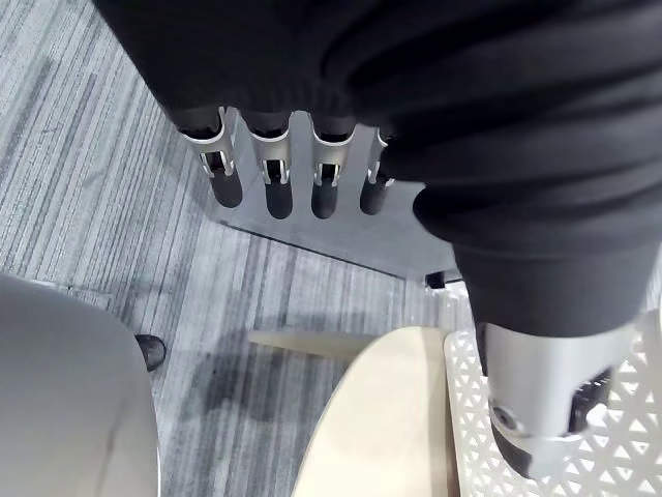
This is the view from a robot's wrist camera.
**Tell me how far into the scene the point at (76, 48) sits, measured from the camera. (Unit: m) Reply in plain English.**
The z-distance from the camera to the point at (76, 48) is 0.581 m.

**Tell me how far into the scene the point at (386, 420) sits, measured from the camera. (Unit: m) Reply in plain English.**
The z-distance from the camera to the point at (386, 420) is 0.225 m.

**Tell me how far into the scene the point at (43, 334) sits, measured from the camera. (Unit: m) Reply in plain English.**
The z-distance from the camera to the point at (43, 334) is 0.149 m.

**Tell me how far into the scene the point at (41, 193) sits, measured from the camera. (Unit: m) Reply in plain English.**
The z-distance from the camera to the point at (41, 193) is 0.509 m.

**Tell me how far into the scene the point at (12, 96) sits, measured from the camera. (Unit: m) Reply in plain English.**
The z-distance from the camera to the point at (12, 96) is 0.520 m.

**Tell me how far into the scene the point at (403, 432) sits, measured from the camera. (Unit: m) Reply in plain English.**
The z-distance from the camera to the point at (403, 432) is 0.229 m.

